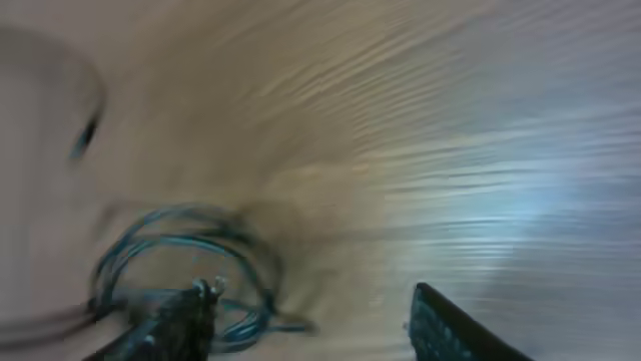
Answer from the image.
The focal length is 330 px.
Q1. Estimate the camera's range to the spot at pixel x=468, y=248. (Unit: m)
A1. Its depth is about 0.255 m.

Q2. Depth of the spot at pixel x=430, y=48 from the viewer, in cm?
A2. Roughly 29.8 cm.

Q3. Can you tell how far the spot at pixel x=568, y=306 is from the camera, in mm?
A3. 217 mm or so.

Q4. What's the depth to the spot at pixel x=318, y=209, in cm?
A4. It's about 33.2 cm away.

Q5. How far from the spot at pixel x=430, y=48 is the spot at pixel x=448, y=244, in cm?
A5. About 17.6 cm.

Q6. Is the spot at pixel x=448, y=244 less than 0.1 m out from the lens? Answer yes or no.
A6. No

